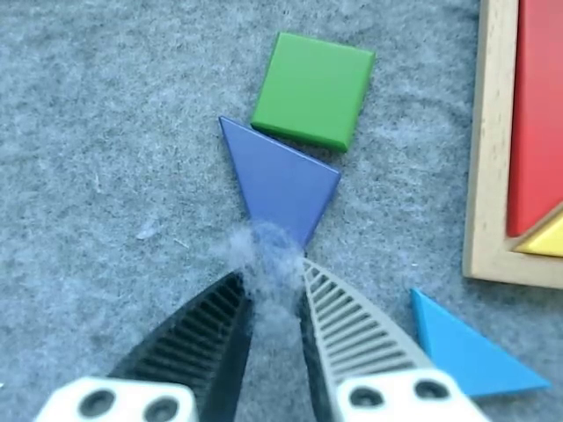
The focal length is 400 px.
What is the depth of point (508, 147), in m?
0.126
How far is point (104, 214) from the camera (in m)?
0.144
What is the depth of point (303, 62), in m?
0.134
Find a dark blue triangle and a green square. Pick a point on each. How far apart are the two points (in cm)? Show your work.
Dark blue triangle: pixel (281, 180), depth ≈ 13.1 cm
Green square: pixel (314, 88), depth ≈ 13.3 cm
Difference across the image ≈ 3.3 cm
Depth difference = 13.3 − 13.1 = 0.2 cm
Total distance = √(difference across the image² + depth difference²) = √(3.3² + 0.2²) = 3.3 cm
